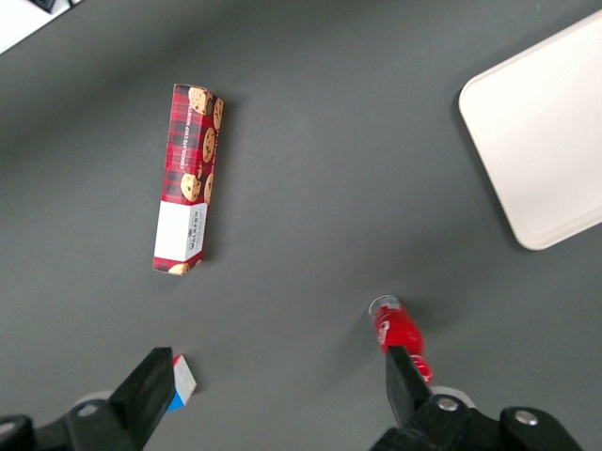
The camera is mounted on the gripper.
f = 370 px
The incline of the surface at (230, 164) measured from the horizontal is 0 deg.
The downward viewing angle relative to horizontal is 82 deg.
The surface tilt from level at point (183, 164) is 2 deg.
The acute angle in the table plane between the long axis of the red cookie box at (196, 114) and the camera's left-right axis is 81 deg.
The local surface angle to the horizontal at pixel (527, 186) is 1 deg.
